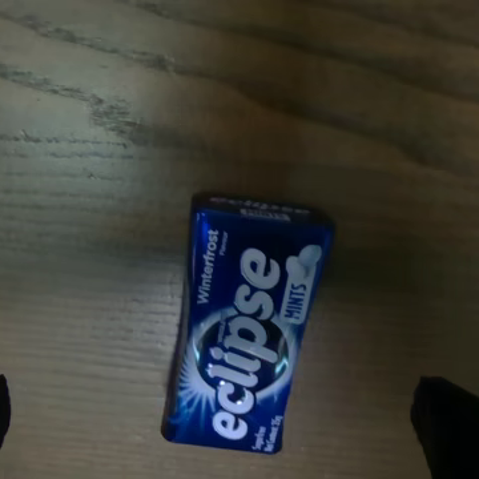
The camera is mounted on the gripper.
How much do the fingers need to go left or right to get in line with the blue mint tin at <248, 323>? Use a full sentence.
Laterally, the blue mint tin at <248, 323> lies away from the gripper tips by 0.8 cm to the right.
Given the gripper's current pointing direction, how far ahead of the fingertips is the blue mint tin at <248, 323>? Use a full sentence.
Counting only the direction the gripper points, the blue mint tin at <248, 323> is ahead of the jaw tips by 2.1 cm.
